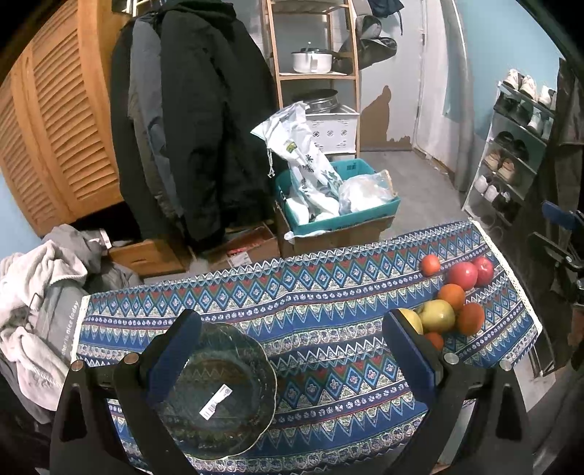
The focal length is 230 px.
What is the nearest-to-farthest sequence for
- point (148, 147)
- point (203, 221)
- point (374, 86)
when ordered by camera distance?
1. point (148, 147)
2. point (203, 221)
3. point (374, 86)

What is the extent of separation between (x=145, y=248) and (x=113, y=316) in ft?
1.50

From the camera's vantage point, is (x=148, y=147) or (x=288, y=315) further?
(x=148, y=147)

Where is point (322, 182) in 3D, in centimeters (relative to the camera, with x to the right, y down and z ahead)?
(9.2, -18.1, 61.9)

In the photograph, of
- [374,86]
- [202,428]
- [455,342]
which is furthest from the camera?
[374,86]

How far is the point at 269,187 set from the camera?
0.67 metres

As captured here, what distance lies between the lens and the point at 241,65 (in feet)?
1.47

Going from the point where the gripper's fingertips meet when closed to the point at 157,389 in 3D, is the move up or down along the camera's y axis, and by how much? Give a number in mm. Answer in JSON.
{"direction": "down", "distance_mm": 18}

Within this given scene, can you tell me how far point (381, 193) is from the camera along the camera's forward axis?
628mm

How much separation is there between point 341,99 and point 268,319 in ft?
3.40

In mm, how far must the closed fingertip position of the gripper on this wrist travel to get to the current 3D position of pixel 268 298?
301

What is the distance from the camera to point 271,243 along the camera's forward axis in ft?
2.69

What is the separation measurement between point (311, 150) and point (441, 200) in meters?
1.07

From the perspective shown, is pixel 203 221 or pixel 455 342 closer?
pixel 455 342

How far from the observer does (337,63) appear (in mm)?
677

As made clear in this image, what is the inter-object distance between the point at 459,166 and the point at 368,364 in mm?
1572

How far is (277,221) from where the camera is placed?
78.8 cm

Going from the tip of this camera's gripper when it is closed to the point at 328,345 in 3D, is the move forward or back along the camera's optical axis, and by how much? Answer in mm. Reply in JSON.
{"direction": "forward", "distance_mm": 211}

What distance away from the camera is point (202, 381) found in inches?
12.64

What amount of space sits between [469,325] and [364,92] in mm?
1633

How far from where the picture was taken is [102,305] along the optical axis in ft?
1.27

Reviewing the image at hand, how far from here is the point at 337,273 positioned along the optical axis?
447 millimetres

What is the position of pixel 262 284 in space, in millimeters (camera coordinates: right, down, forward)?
(-57, 76, 444)

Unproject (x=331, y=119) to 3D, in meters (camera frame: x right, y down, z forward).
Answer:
(0.143, -0.444, 0.685)

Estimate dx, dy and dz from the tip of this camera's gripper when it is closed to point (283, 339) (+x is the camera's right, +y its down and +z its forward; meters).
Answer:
(-0.011, 0.125, 0.228)

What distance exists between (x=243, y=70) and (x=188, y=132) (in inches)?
9.29

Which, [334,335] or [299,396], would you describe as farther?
[334,335]
